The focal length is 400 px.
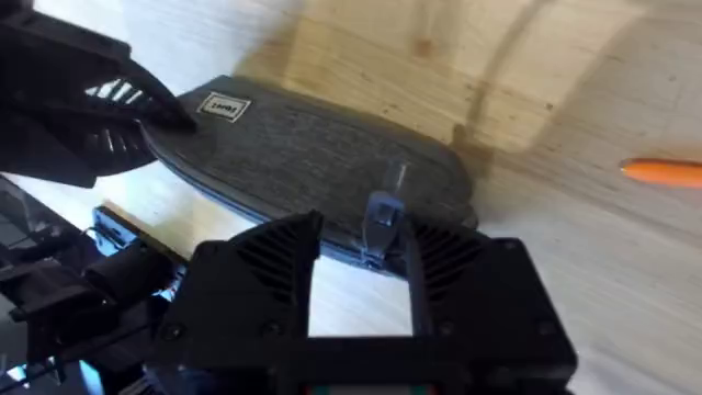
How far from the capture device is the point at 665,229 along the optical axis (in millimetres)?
217

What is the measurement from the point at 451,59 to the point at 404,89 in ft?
0.115

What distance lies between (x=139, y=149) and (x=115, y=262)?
8.64 inches

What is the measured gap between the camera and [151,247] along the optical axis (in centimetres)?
45.0

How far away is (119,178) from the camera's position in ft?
1.490

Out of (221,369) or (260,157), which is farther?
(260,157)

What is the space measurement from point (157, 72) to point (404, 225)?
30.9 centimetres

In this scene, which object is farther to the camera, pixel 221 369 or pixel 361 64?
pixel 361 64

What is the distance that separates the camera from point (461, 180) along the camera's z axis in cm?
24.2

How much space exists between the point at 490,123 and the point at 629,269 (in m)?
0.116

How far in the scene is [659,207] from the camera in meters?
0.215

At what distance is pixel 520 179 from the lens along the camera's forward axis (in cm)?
24.5

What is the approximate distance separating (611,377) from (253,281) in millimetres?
251

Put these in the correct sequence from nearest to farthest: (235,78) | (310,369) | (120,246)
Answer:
(310,369) → (235,78) → (120,246)

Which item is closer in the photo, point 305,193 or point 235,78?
point 305,193

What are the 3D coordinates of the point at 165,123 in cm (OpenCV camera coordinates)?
(-12.3, -4.4, 26.0)

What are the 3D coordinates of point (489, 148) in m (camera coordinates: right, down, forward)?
(0.083, -0.027, 0.247)

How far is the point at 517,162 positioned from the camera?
242 millimetres

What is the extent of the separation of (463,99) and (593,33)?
2.88 inches

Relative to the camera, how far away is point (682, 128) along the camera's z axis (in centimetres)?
20.0

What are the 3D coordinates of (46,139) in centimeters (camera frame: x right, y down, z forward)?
(-17.4, -2.9, 22.5)

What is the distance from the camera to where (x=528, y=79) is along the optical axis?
0.738 ft

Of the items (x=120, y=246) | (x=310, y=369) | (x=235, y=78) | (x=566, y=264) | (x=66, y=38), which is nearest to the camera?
(x=310, y=369)
